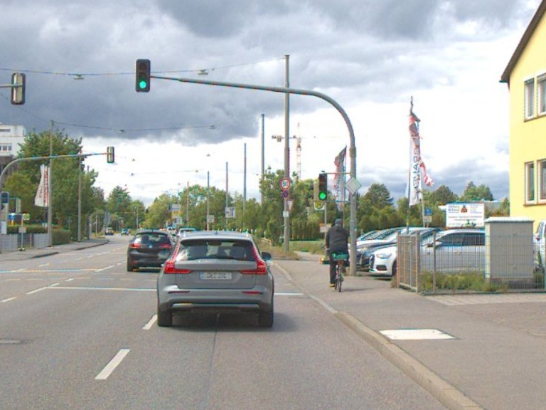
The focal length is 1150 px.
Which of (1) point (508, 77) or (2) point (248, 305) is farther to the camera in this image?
(1) point (508, 77)

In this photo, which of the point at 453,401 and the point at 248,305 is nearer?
the point at 453,401

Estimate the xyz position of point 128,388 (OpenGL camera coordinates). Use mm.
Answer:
(-1464, -1764, -11536)

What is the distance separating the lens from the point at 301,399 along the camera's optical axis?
426 inches

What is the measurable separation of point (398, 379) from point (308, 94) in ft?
81.3

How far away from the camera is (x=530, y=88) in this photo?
48551mm

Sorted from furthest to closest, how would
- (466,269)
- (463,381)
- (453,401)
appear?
(466,269)
(463,381)
(453,401)

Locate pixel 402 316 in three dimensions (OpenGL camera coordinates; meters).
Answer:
(2.26, -1.84, -19.95)

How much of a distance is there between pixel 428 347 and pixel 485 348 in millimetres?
729

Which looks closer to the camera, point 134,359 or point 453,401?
point 453,401

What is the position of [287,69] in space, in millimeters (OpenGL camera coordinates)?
(785, 7083, -63301)

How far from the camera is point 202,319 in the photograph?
17320 mm

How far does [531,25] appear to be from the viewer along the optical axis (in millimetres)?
46931

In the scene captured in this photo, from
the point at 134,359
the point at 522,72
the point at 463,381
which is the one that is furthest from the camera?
the point at 522,72

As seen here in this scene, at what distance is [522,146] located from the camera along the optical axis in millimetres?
48842

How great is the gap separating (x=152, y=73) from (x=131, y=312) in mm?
15201

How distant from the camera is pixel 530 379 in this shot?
11.3 metres

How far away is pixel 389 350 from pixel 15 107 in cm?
2496

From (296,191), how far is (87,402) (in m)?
62.8

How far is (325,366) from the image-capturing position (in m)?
13.7

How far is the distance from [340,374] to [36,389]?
11.4ft

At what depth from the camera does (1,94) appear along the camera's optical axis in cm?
3663

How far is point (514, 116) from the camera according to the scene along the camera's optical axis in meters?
49.9
